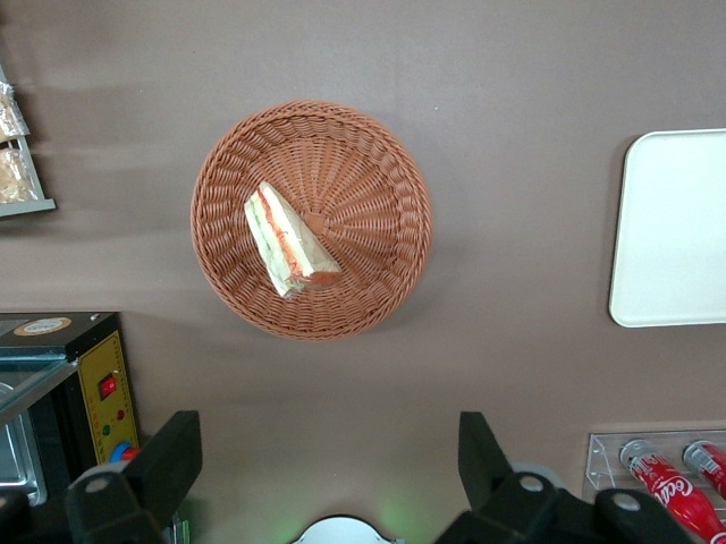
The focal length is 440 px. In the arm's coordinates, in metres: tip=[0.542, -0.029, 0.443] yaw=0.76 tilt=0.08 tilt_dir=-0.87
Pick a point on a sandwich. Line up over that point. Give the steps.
Sandwich: at (298, 263)
Where the gripper would land: (356, 239)
Offset right in the picture ≈ -0.060 m
Offset up in the picture ≈ -0.009 m
Picture right, in the arm's axes = (cos(yaw), sin(yaw)) = (cos(0.76), sin(0.76)) = (0.725, 0.689)
Picture up, in the arm's axes = (-sin(yaw), cos(yaw)) = (-0.689, 0.725)
Move = offset right · picture right + offset up · picture up = -0.060 · (0.725, 0.689) + (-0.009) · (-0.689, 0.725) = (-0.037, -0.048) m
Goal = tip + move = (0.542, -0.029) + (-0.037, -0.048) = (0.505, -0.077) m
Length of the move = √((-0.037)² + (-0.048)²) = 0.061 m
Lined up before moving (within 0.02 m)? 0.061 ≥ 0.02, so no
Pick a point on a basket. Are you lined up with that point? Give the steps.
Basket: at (336, 164)
Where the gripper would land: (356, 239)
Offset right in the picture ≈ -0.023 m
Offset up in the picture ≈ 0.096 m
Picture right, in the arm's axes = (cos(yaw), sin(yaw)) = (cos(0.76), sin(0.76)) = (0.725, 0.689)
Picture up, in the arm's axes = (-sin(yaw), cos(yaw)) = (-0.689, 0.725)
Move = offset right · picture right + offset up · picture up = -0.023 · (0.725, 0.689) + 0.096 · (-0.689, 0.725) = (-0.083, 0.054) m
Goal = tip + move = (0.542, -0.029) + (-0.083, 0.054) = (0.459, 0.025) m
Length of the move = √((-0.083)² + 0.054²) = 0.099 m
Lined up (within 0.02 m)? 0.099 ≥ 0.02, so no
